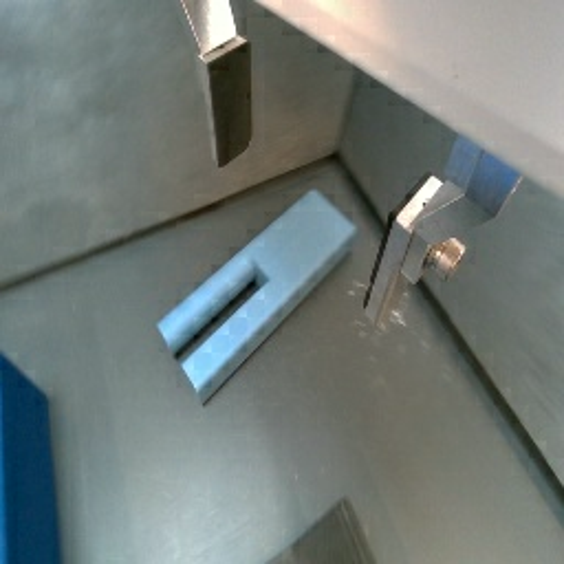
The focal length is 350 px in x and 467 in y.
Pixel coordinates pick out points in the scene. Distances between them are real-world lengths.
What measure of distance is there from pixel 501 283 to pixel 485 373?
4.6 cm

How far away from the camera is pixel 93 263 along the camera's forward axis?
0.279 m

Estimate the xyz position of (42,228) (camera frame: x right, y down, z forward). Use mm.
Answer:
(-179, -33, 264)

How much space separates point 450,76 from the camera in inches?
2.43

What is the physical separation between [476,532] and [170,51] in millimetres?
323

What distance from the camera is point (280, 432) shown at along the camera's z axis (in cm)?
21.7

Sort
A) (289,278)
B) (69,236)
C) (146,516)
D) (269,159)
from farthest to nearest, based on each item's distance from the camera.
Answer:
(269,159), (69,236), (289,278), (146,516)

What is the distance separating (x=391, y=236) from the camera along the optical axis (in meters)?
0.113

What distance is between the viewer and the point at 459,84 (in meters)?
0.061

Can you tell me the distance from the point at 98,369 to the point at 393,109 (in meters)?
0.280

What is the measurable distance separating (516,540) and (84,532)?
0.789 ft

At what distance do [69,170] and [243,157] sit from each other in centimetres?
13.7

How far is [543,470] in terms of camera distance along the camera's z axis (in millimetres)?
206

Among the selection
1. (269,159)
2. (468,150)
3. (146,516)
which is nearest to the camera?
(468,150)

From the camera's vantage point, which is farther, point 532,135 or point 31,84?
point 31,84

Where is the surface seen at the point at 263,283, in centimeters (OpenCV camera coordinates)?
(-0.9, -0.1, 25.7)

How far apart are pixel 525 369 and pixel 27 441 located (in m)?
0.292

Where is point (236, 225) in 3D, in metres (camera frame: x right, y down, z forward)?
(-0.033, -0.038, 0.298)

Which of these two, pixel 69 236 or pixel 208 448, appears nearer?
pixel 208 448

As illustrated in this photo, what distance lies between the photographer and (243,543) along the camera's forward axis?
18.9 centimetres

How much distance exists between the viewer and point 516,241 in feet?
0.734

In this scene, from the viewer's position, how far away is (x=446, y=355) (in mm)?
241
